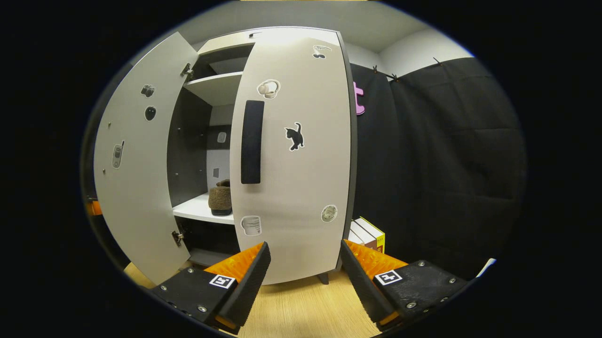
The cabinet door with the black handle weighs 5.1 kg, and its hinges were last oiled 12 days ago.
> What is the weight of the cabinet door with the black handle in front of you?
The cabinet door with the black handle weighs 5.1 kg.
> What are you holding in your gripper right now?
Nothing
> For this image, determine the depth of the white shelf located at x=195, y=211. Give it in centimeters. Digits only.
35.7
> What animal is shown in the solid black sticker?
A cat
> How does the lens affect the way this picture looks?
It is a wide fisheye view, with curved distortion and black corners around a rounded image.
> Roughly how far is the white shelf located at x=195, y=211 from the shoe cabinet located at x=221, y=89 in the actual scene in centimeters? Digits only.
48.1
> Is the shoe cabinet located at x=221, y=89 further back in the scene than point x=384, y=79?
Nope.
